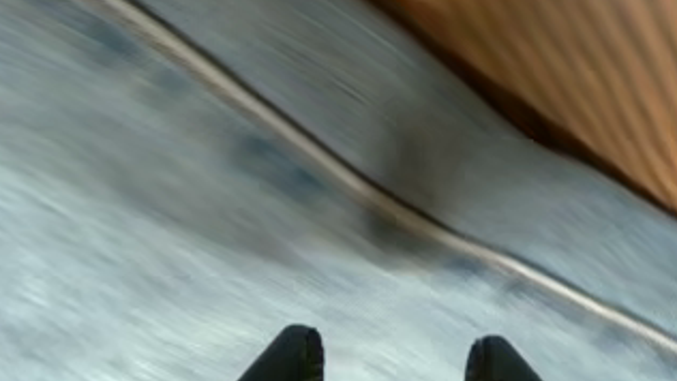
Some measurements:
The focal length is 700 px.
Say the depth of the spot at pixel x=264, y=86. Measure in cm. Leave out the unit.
10.4

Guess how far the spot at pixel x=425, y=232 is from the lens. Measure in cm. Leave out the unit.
12.4

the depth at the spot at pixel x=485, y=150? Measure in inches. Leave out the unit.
4.3

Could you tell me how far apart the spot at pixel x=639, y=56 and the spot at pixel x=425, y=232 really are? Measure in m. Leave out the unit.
0.048

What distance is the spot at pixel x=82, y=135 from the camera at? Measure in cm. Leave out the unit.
11.6

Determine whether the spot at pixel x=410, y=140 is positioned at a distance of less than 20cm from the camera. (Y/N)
Y

